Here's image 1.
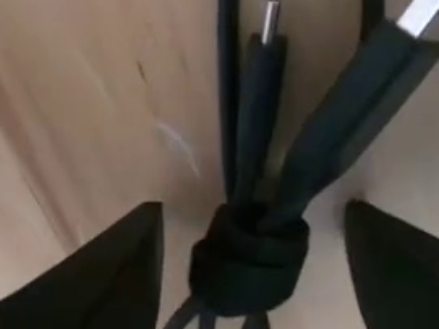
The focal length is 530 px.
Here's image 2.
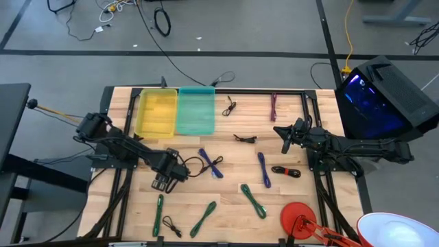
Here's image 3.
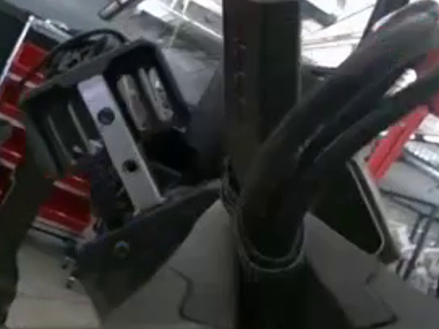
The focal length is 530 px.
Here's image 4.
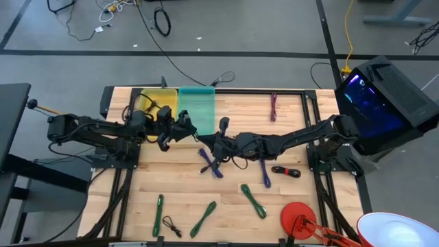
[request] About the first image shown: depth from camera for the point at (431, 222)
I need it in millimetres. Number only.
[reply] 113
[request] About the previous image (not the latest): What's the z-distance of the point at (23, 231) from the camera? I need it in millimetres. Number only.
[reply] 577
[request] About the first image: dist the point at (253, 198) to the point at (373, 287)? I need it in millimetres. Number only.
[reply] 28
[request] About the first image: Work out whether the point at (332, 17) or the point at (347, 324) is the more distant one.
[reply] point at (347, 324)
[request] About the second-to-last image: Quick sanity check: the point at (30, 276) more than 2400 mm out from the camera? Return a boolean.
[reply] true
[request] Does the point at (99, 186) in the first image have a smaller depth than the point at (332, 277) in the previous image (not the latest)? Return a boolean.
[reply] false
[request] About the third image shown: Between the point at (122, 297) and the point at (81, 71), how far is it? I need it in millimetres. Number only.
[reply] 79
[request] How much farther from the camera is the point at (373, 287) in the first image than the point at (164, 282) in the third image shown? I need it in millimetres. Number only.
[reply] 23
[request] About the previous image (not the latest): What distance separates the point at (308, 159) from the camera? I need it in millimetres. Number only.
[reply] 76
